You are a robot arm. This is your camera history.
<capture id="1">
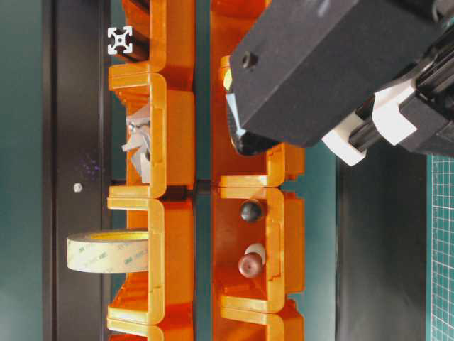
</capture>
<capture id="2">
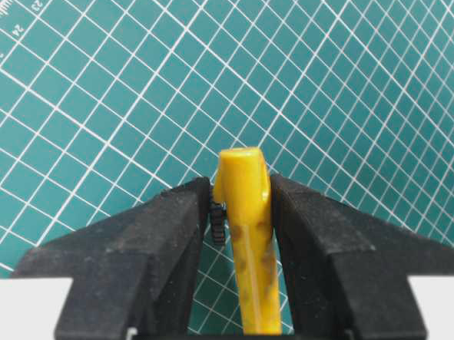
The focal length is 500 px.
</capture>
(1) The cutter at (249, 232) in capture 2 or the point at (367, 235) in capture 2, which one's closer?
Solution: point at (367, 235) in capture 2
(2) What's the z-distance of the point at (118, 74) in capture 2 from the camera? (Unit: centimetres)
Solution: 15.5
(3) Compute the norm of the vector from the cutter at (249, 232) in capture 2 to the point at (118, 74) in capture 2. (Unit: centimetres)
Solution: 6.5
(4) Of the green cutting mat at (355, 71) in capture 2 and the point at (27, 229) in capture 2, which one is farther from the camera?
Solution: green cutting mat at (355, 71) in capture 2
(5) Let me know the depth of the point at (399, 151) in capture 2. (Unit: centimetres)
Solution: 21.4
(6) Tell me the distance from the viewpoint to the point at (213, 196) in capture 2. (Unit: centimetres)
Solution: 13.9
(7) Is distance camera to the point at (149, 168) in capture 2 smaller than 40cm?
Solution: Yes
